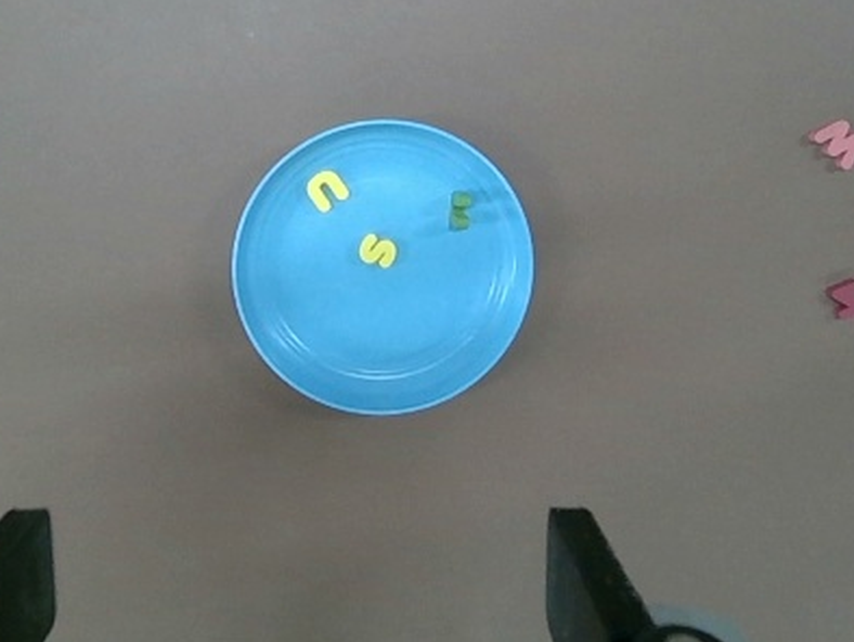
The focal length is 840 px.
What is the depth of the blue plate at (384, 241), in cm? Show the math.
True size ≈ 19.6 cm
Opposite edges: (233, 266), (532, 266)
Size in the image = 532 - 233 = 299 px
Depth = focal length · true size / size in the image = 840 · 19.6 / 299 = 55.1 cm
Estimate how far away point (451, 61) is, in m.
0.557
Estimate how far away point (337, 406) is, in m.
0.560
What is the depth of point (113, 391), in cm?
57.8
